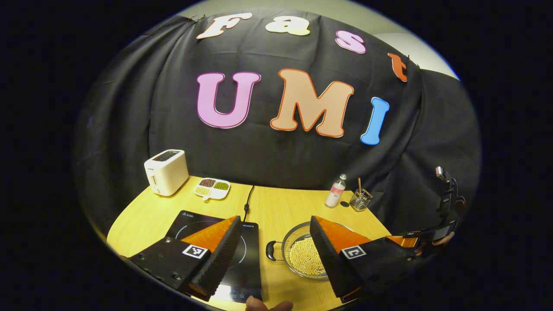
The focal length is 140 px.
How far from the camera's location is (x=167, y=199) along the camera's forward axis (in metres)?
0.393

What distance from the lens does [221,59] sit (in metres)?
0.412

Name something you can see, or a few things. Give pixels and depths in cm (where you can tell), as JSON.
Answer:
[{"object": "cooktop", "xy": [250, 259], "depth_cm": 24.1}, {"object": "pot", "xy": [287, 249]}, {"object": "white toaster", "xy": [166, 172], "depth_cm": 38.5}]

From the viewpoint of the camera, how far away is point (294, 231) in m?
0.325

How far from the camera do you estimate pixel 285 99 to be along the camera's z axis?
1.627ft

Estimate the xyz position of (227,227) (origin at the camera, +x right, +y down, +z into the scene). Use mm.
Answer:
(-47, 75, 111)

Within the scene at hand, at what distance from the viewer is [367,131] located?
57.9cm

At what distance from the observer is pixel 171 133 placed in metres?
0.508

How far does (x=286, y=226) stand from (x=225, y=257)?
0.404m

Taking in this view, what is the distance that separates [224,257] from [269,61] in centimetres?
64.8

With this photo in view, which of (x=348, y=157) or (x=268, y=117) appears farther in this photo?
(x=348, y=157)

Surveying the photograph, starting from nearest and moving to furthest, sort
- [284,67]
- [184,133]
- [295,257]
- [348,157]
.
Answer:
1. [295,257]
2. [284,67]
3. [184,133]
4. [348,157]

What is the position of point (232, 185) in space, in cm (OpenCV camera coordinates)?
(-20.5, 14.4, 60.5)

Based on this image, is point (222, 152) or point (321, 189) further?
point (321, 189)

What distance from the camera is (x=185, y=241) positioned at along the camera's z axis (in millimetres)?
71

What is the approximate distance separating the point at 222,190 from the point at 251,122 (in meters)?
0.336

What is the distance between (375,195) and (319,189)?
0.363 metres

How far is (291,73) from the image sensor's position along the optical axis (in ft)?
1.487
